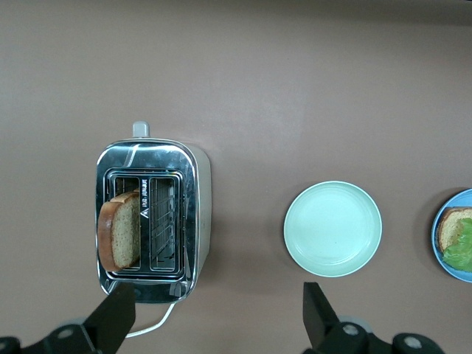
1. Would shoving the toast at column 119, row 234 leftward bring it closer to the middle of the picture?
no
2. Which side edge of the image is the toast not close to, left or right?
right
